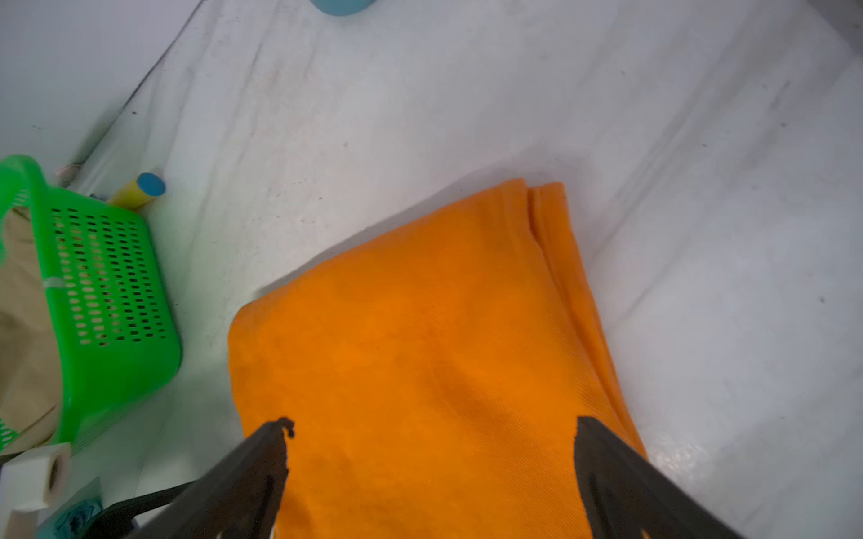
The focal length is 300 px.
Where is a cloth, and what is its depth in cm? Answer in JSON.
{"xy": [429, 352], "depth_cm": 18.6}
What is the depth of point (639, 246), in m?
0.173
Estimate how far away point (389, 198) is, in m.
0.240
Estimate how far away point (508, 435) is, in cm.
16.9
